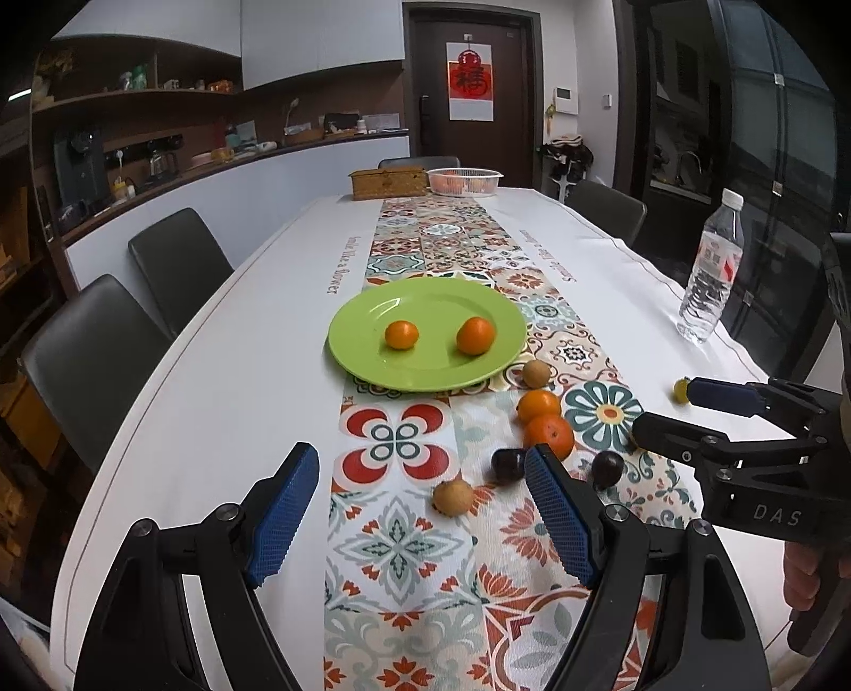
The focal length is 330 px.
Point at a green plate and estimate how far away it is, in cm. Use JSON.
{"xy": [367, 367], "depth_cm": 31.1}
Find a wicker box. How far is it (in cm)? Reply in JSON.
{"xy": [389, 182], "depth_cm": 98.0}
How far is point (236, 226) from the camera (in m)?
1.302
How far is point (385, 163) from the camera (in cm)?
121.2
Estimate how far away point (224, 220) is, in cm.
118.7
